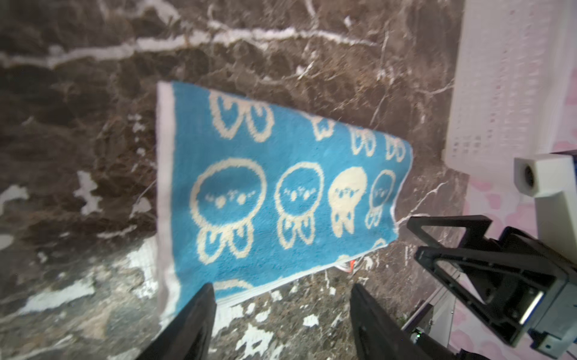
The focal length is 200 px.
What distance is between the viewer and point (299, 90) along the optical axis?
164 mm

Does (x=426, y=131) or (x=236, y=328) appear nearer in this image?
(x=236, y=328)

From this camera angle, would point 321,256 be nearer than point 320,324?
Yes

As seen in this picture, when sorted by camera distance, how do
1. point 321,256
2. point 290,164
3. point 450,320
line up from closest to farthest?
1. point 290,164
2. point 321,256
3. point 450,320

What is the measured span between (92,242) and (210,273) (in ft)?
0.209

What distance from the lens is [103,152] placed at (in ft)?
0.335

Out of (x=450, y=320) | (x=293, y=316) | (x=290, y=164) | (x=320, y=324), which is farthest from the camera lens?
(x=450, y=320)

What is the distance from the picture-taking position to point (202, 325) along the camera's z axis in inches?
3.10

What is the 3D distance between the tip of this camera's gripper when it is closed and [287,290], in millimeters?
109

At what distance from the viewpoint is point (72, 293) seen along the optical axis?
104 mm

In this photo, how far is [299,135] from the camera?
14.0 cm

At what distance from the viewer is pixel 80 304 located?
10.7 cm

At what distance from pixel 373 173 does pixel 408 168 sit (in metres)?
0.069

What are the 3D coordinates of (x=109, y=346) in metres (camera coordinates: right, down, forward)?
(-0.099, 0.091, 0.117)

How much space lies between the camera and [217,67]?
0.414ft

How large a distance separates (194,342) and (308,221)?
115 mm

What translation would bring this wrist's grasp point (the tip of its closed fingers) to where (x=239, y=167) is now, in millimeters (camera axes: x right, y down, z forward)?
(-25, -58, 30)

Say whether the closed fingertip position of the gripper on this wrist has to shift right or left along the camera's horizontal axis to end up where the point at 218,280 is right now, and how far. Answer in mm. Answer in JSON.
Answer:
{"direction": "left", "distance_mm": 40}

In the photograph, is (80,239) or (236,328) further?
(236,328)

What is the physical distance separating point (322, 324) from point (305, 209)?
0.497 feet

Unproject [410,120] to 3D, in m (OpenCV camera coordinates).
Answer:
(0.175, -0.076, 0.273)

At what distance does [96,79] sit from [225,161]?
6.9 cm

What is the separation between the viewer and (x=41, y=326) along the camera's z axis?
0.325ft

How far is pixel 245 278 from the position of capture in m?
0.142

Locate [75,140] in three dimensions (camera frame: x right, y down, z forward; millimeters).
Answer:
(-97, -17, 96)

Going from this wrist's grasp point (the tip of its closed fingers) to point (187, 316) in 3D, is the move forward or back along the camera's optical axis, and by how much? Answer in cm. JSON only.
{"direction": "back", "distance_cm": 2.1}

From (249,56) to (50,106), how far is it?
10.5 cm
